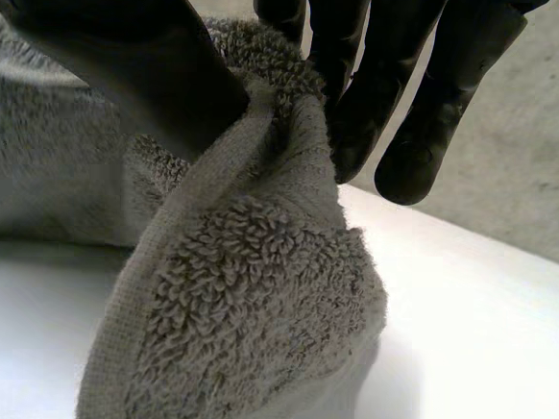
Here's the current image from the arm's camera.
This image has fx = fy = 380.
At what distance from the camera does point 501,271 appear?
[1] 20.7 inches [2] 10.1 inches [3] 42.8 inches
1
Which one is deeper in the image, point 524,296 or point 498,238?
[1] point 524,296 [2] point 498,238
2
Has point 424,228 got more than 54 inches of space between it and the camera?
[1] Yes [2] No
2
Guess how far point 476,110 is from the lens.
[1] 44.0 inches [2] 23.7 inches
2
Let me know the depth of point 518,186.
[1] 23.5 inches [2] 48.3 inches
1
